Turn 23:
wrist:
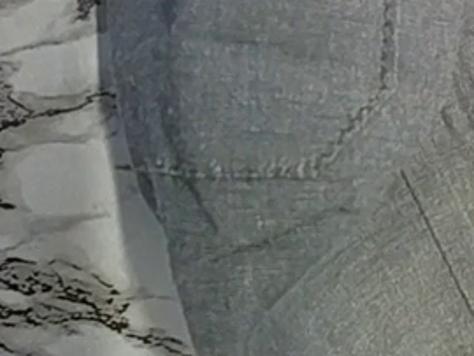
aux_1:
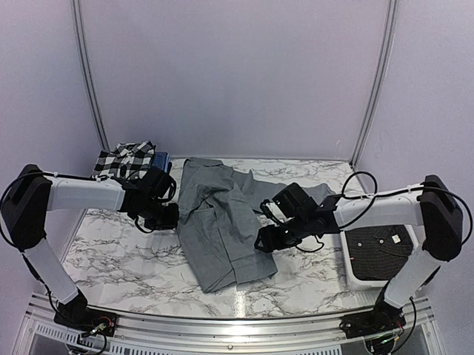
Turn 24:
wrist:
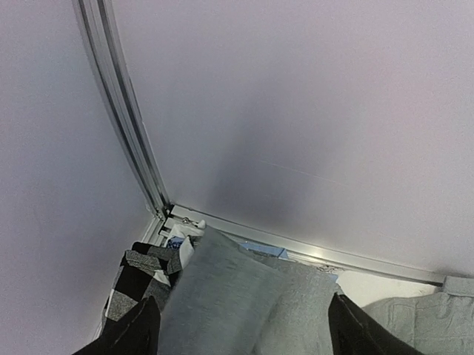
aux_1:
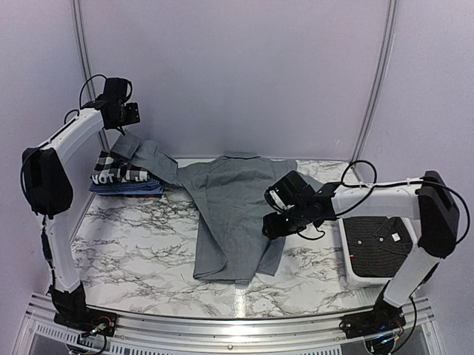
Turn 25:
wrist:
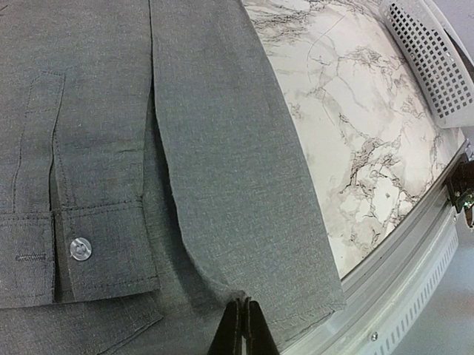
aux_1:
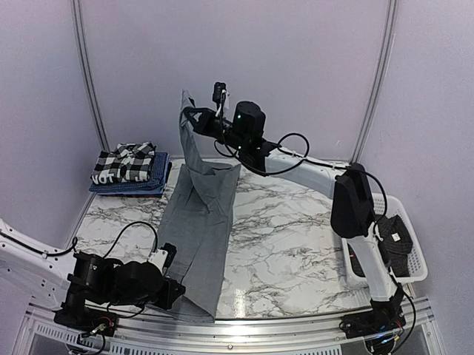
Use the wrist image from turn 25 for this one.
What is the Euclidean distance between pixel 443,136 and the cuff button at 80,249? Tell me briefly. The distance separating pixel 443,136 and the cuff button at 80,249 is roughly 54.5 centimetres.
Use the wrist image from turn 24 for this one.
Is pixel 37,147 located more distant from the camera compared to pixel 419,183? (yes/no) No
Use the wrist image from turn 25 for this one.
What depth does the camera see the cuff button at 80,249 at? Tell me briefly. The z-distance from the camera to the cuff button at 80,249 is 10.8 centimetres.
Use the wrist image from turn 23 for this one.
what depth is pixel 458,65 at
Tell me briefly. Measured from the camera, pixel 458,65 is 14.2 centimetres away.
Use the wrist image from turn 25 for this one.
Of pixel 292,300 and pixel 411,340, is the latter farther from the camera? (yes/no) Yes
